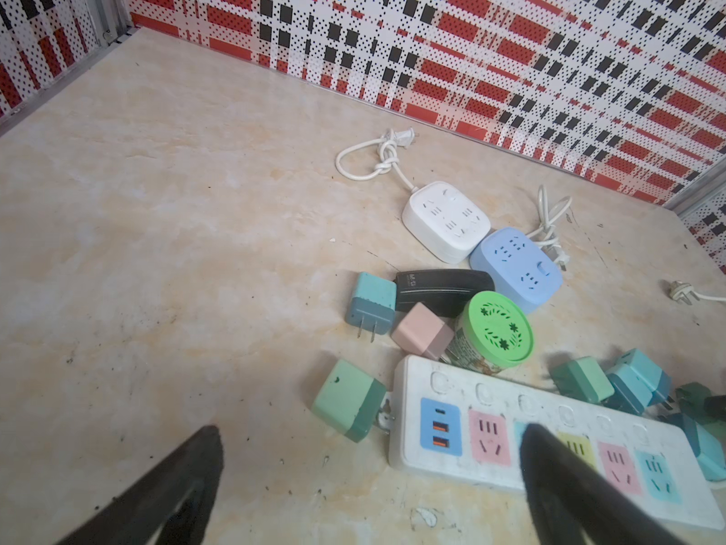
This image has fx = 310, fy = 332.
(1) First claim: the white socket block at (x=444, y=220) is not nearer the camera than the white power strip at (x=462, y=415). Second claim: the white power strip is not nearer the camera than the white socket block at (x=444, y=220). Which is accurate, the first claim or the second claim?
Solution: The first claim
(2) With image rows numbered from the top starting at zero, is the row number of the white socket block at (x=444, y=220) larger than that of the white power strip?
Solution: No
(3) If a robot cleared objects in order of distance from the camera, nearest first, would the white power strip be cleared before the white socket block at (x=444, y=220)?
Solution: Yes
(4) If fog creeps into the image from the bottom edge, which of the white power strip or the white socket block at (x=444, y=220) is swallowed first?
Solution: The white power strip
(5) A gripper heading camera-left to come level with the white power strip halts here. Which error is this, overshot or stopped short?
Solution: Overshot
